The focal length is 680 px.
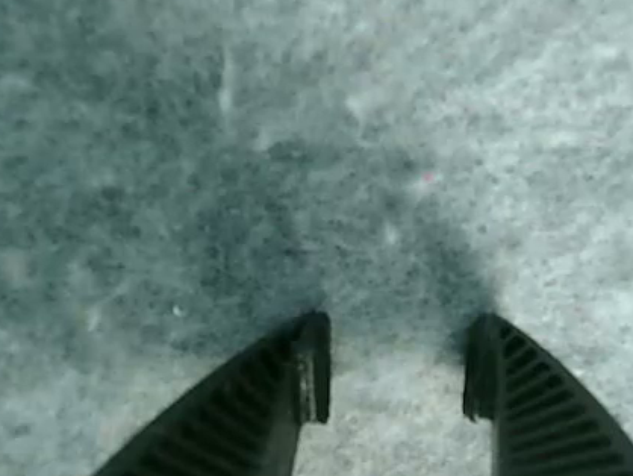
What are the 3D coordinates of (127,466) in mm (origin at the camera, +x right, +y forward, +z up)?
(-23, 87, -28)

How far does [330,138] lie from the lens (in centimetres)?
11.2

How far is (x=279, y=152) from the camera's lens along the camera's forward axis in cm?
11.4

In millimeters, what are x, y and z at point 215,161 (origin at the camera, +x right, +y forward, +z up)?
(-17, 115, 13)

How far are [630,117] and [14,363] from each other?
0.114m

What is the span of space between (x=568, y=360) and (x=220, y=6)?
0.084 m

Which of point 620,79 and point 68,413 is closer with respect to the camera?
point 620,79

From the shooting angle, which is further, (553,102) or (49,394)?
(49,394)

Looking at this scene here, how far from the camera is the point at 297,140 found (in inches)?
4.45

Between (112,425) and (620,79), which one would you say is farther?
(112,425)

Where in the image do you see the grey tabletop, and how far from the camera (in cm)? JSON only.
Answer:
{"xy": [564, 72], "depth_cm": 10.6}

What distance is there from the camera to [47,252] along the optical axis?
12.2 centimetres

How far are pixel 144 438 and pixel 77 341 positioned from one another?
0.129ft

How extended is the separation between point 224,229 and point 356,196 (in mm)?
23

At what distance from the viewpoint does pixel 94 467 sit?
130 millimetres

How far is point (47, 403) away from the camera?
128mm

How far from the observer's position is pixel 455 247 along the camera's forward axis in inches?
4.54

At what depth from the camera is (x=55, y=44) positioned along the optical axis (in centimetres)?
11.3
